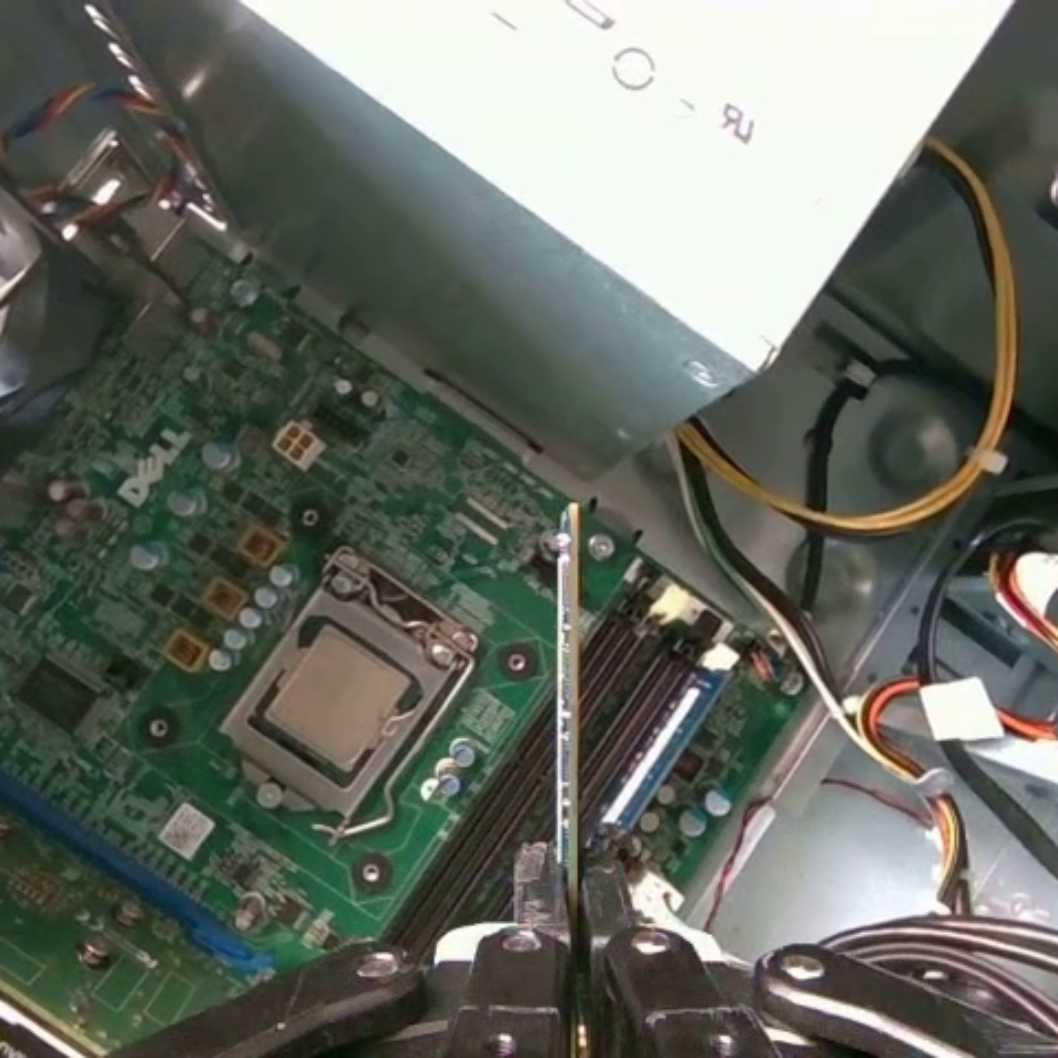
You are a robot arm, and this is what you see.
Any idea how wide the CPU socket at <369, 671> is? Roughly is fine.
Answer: 5cm
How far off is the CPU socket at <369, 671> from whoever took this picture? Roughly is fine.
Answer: 26cm
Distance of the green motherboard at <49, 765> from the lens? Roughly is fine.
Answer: 25cm
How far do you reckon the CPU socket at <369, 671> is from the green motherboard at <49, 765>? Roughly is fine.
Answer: 10cm
